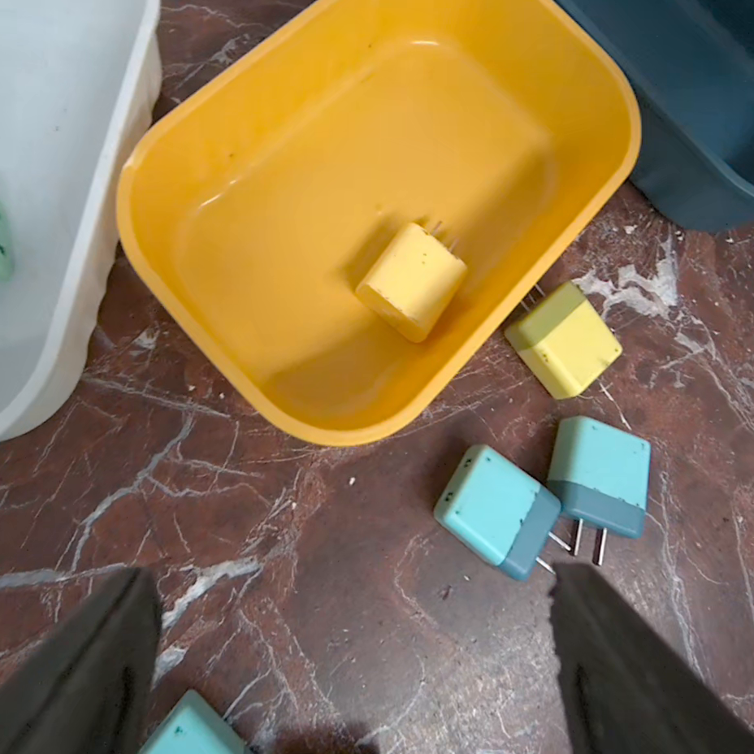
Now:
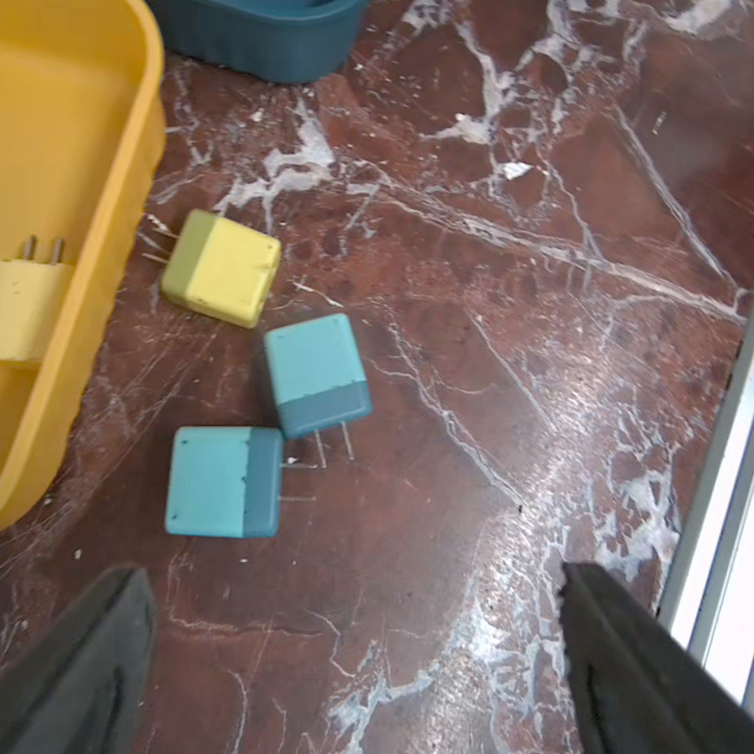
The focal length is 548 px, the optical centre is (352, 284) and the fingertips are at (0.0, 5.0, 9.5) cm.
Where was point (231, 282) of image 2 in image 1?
[575, 358]
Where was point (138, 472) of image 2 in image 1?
[420, 450]
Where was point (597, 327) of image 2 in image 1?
out of view
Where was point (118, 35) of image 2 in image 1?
[576, 110]
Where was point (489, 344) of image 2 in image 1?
[739, 547]
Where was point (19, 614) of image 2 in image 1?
[294, 495]
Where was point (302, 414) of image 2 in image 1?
[584, 501]
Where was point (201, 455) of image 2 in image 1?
[495, 478]
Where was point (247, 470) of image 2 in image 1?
[526, 516]
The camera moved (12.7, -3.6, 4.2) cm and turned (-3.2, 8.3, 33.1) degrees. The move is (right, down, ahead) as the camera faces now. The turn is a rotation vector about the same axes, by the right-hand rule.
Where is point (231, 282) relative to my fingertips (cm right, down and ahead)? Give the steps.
In image 1: (575, 358)
Lens distortion: small
Without the rotation = (575, 358) rotated by (3.2, -8.3, -33.1) degrees = (487, 220)
Disparity in x = 487 - 231 = 256 px
Pixels from centre = 487 - 352 = 135 px
Depth = (focal length · move right - pixels from centre · move ahead) / disparity = (548 · 12.7 - 135 · 4.2) / 256 = (6959.6 - 567) / 256 = 6392.6 / 256 = 25.0 cm
Right of the camera = (x - centre x) · depth / focal length = (231 - 352) · 25.0 / 548 = -5.5 cm
Down from the camera = (y - centre y) · depth / focal length = (282 - 284) · 25.0 / 548 = -0.1 cm
Offset = (right, down, depth) - fingertips = (-5.5, -0.1, 25.0) - (0.0, 5.0, 9.5) = (-5.5, -5.1, 15.5) cm
If I closed now, would that point be between the fingertips? no
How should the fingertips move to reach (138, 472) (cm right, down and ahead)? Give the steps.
In image 1: (420, 450)
Lens distortion: small
Without the rotation = (420, 450) rotated by (3.2, -8.3, -33.1) degrees = (413, 376)
Disparity in x = 413 - 138 = 275 px
Pixels from centre = 413 - 352 = 61 px
Depth = (focal length · move right - pixels from centre · move ahead) / disparity = (548 · 12.7 - 61 · 4.2) / 275 = (6959.6 - 256.2) / 275 = 6703.4 / 275 = 24.4 cm
Right of the camera ≈ -9.6 cm
Down from the camera ≈ 7.8 cm
Offset = (right, down, depth) - fingertips = (-9.6, 7.8, 24.4) - (0.0, 5.0, 9.5) = (-9.6, 2.8, 14.9) cm
If I closed now, would that point be between the fingertips? no
